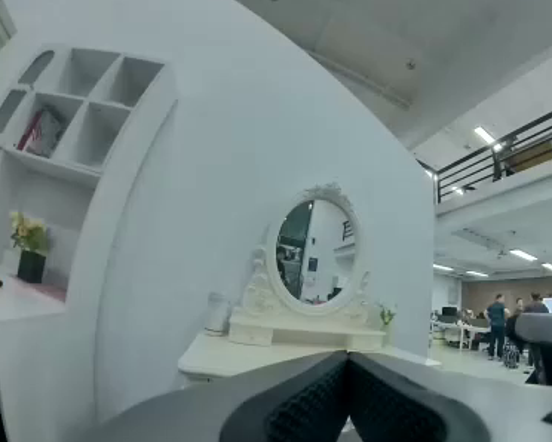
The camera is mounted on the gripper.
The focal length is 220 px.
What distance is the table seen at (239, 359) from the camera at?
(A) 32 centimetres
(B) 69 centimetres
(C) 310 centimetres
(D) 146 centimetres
(B)

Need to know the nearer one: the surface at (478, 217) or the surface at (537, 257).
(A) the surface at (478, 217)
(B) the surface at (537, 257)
(A)

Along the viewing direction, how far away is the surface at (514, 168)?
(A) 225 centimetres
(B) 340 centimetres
(A)

